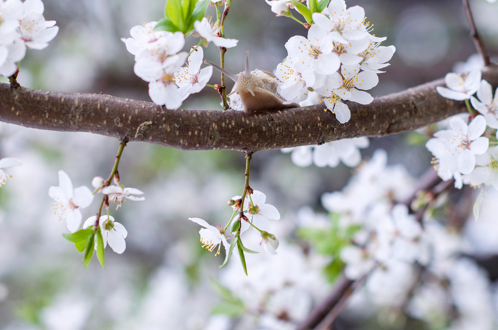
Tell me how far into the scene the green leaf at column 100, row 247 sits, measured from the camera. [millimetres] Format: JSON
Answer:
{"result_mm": 181}
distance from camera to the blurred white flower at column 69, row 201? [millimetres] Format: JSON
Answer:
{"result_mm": 184}
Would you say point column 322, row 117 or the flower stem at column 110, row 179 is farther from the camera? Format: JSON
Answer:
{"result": "point column 322, row 117"}
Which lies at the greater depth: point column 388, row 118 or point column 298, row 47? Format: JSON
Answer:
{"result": "point column 388, row 118"}
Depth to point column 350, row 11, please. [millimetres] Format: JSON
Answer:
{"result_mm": 187}
